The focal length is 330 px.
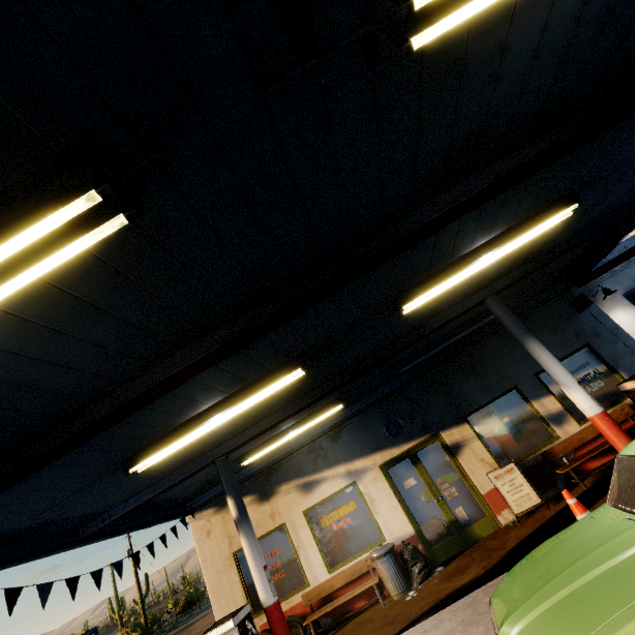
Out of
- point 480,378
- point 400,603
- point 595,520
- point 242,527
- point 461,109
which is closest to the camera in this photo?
point 461,109

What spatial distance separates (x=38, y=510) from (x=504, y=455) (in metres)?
9.88

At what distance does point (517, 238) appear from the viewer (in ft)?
15.7

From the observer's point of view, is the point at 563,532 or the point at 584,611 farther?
the point at 563,532

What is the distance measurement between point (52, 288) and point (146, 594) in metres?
51.7

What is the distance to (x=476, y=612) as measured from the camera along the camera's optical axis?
196 inches

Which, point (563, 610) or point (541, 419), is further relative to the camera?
point (541, 419)

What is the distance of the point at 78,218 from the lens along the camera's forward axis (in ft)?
5.44

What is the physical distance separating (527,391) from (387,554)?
5.63 meters

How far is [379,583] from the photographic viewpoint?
8247 millimetres

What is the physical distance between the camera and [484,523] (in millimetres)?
8400

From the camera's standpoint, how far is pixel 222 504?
9.86 metres

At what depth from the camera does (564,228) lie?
599 centimetres

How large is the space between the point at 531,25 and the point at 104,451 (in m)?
5.95

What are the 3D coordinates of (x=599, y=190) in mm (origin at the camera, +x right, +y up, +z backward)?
(4483, 2019, -5317)

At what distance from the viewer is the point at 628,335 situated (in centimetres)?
918

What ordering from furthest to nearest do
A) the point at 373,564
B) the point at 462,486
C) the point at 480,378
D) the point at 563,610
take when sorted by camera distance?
the point at 480,378 → the point at 462,486 → the point at 373,564 → the point at 563,610

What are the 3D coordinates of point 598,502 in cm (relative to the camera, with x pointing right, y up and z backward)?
(557, -366, -669)

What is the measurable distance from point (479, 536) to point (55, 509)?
29.7ft

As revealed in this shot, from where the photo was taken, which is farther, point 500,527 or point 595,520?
point 500,527

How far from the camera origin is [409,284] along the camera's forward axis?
469 cm

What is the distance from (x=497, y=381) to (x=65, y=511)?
1019 centimetres

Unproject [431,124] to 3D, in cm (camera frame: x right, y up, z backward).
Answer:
(85, 144, -247)
